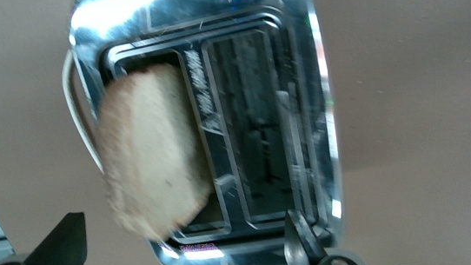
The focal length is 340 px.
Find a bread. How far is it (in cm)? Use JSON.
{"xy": [156, 172], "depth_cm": 19.1}
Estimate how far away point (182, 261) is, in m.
0.254
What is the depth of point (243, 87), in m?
0.211
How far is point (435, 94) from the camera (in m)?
0.382
